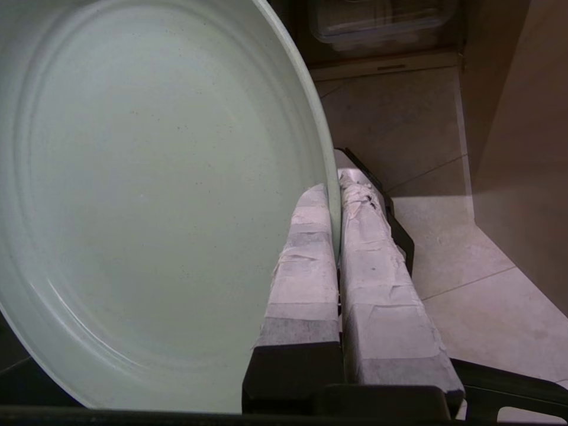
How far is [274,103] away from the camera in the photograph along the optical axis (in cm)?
14.6

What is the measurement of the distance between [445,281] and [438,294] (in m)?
0.045

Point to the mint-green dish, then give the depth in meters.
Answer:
(142, 195), 0.182 meters

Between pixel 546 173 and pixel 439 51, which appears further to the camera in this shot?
pixel 439 51

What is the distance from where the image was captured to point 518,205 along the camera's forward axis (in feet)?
1.690

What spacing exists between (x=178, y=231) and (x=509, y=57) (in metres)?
0.487

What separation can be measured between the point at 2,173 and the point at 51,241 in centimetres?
4.1

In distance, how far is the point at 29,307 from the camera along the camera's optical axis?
19.7 cm

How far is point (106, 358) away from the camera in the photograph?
7.67 inches

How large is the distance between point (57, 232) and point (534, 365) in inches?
48.71

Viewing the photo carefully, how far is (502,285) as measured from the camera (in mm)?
1032

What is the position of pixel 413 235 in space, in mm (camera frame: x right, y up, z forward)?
(379, -66, 1096)

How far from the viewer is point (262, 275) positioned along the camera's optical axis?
164 mm

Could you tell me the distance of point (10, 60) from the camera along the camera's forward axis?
177 millimetres

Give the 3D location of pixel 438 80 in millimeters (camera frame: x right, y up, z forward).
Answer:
(420, 361, 1019)

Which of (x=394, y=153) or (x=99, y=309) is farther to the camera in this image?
(x=394, y=153)

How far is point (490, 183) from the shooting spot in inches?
27.82

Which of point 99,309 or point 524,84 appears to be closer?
point 99,309
